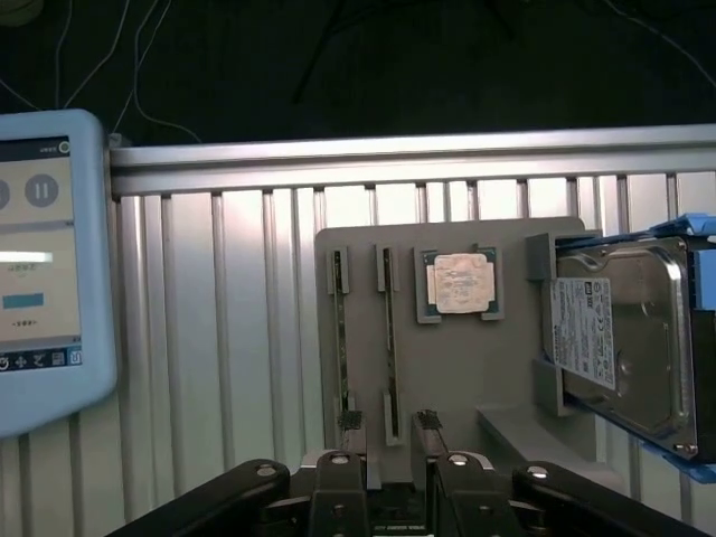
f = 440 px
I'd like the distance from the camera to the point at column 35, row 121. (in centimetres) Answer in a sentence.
The point at column 35, row 121 has a depth from the camera of 31.1 cm.
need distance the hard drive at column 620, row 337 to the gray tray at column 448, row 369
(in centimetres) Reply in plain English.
Straight-line distance, the hard drive at column 620, row 337 to the gray tray at column 448, row 369: 13.0 cm.
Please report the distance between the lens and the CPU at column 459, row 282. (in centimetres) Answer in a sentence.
The camera sees the CPU at column 459, row 282 at a depth of 32.2 cm.
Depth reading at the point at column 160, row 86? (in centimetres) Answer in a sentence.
From the viewpoint of this photo, the point at column 160, row 86 is 120.6 cm away.
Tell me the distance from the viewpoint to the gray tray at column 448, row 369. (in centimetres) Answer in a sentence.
Looking through the camera, the gray tray at column 448, row 369 is about 33.4 cm away.
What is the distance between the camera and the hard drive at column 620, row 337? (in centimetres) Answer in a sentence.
The distance from the camera to the hard drive at column 620, row 337 is 23.2 cm.
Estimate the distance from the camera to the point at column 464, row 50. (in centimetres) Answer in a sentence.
The estimated depth of the point at column 464, row 50 from the camera is 118.7 cm.
